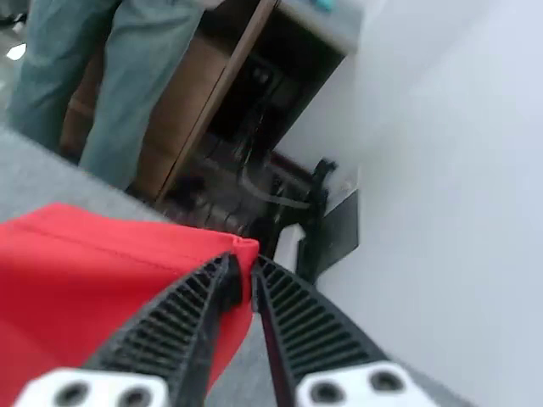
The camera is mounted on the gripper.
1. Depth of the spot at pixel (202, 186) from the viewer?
147.7 centimetres, roughly.
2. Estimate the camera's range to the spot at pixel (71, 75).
Close to 99.4 centimetres.
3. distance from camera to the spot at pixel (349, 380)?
That's 7.4 centimetres.
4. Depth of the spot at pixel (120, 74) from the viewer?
Approximately 95.9 centimetres.
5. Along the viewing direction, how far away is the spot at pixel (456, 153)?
Its depth is about 88.9 centimetres.
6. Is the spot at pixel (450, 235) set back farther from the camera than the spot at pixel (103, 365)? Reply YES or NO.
YES
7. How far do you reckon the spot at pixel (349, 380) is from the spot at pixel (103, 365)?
Straight line: 5.0 centimetres.
